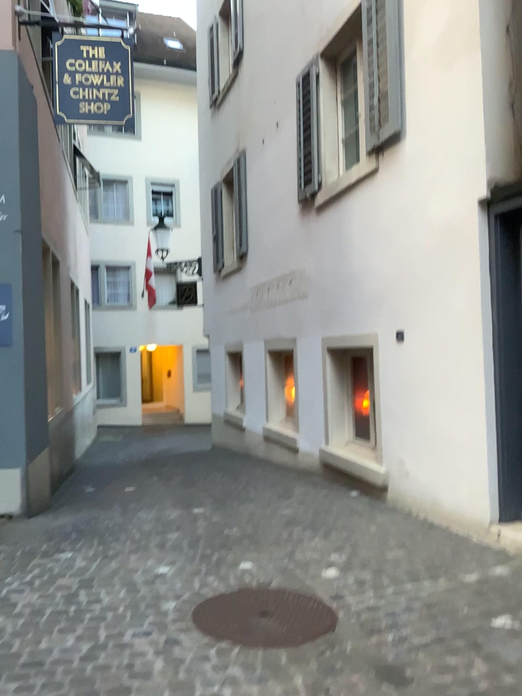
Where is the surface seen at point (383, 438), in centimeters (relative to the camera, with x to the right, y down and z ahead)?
(105, 83, 495)

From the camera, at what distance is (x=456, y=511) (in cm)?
393

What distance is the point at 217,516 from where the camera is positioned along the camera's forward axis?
4.71 meters

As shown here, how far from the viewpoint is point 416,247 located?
436 centimetres

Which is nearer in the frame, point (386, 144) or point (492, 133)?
point (492, 133)

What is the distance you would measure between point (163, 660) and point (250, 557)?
1.41 m

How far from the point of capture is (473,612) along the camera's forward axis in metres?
2.77

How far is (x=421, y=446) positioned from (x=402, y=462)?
0.34m

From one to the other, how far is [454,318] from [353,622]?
210cm

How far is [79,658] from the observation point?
2371 millimetres

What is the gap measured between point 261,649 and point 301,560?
1210 mm

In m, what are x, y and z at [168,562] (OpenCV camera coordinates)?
(-0.56, 1.36, 3.57)

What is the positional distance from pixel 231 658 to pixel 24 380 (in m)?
3.08

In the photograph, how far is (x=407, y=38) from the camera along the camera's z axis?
443 centimetres

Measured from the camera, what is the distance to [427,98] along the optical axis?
4.18 meters

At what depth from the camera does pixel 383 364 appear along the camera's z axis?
492cm

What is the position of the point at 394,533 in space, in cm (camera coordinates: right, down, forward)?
(93, 134, 403)

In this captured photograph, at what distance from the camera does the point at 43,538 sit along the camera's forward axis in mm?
4016

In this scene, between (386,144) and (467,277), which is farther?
(386,144)

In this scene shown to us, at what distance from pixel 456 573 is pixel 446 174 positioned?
256 cm
